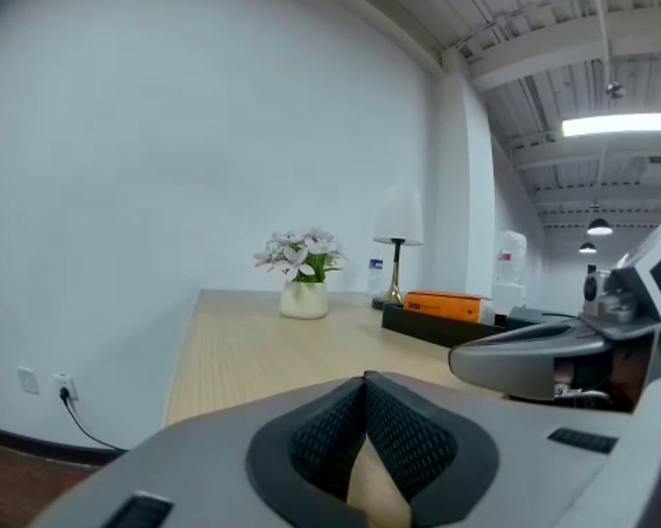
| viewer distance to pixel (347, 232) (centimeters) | 94.8 |
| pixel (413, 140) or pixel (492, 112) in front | pixel (413, 140) |
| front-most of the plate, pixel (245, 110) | not visible |
